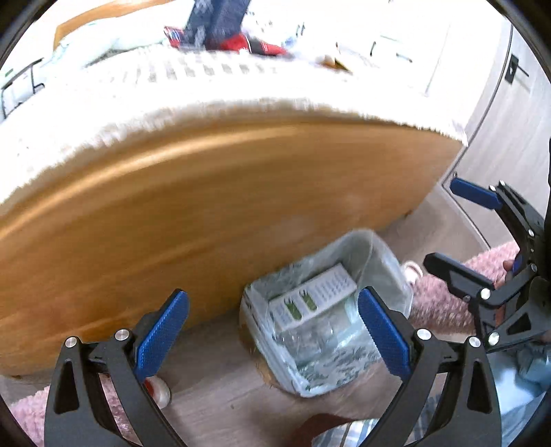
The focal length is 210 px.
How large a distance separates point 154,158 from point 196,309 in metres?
0.297

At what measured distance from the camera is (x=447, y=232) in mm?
816

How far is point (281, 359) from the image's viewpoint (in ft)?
0.856

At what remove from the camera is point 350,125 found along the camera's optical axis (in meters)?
0.153

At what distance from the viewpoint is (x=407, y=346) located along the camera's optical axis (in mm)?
64

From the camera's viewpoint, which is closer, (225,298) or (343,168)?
(343,168)

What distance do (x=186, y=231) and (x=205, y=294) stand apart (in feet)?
0.544

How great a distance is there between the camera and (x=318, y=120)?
0.138 meters

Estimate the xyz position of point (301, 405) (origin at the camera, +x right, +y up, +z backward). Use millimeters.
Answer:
(64, -395, -364)

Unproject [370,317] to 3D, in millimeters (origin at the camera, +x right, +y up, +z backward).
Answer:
(52, -46, -100)

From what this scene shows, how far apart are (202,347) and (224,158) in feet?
1.467

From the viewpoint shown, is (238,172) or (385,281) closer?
(238,172)

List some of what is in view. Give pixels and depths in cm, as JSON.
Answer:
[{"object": "bin", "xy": [386, 254], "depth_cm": 38.1}]

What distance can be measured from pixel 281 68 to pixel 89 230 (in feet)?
0.661

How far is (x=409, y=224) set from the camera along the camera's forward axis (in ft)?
2.570

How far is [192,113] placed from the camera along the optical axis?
102 millimetres

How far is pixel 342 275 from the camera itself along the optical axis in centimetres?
47.2

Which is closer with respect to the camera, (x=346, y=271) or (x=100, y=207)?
(x=100, y=207)
